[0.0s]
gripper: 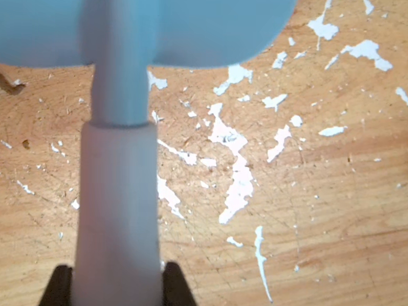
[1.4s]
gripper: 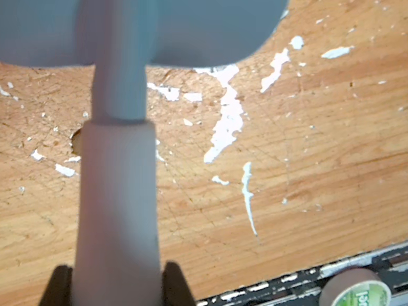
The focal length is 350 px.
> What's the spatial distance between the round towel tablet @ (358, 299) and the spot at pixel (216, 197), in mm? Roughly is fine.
Just about 135 millimetres.
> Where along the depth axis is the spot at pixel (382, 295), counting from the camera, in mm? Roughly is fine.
About 298 millimetres from the camera.
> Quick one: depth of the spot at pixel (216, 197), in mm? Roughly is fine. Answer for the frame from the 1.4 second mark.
Close to 216 millimetres.
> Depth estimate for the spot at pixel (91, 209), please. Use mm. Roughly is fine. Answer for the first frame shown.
77 millimetres or so.
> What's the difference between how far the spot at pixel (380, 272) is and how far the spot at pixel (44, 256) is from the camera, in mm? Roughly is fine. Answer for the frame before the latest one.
68 millimetres more distance.
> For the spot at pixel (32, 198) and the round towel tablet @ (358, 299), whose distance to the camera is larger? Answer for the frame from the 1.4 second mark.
The more distant is the round towel tablet @ (358, 299).
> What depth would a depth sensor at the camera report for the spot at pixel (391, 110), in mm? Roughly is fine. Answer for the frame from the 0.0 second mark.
It's about 246 millimetres away.
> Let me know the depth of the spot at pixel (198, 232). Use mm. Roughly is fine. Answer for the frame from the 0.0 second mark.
About 236 millimetres from the camera.
